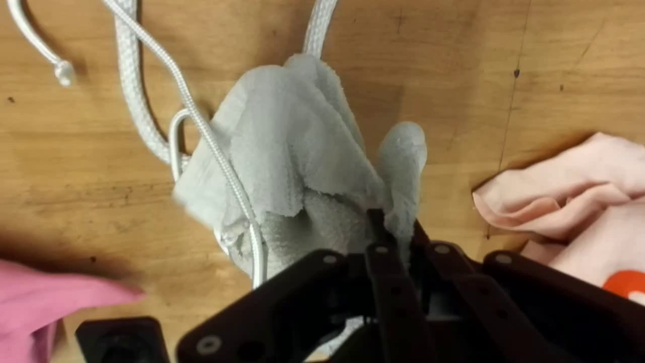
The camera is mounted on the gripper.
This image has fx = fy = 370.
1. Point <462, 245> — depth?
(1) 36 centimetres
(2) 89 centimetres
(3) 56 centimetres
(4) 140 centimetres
(1) 36 centimetres
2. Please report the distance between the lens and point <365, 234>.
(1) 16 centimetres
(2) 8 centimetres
(1) 16 centimetres
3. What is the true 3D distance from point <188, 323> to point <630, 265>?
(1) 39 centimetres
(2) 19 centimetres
(1) 39 centimetres
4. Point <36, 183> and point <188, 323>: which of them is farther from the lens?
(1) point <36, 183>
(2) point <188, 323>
(2) point <188, 323>
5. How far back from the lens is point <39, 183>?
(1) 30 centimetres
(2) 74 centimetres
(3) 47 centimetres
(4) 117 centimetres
(1) 30 centimetres
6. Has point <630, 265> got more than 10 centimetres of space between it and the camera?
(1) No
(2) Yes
(2) Yes
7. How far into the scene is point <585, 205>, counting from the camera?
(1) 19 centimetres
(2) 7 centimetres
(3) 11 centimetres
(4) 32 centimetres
(4) 32 centimetres
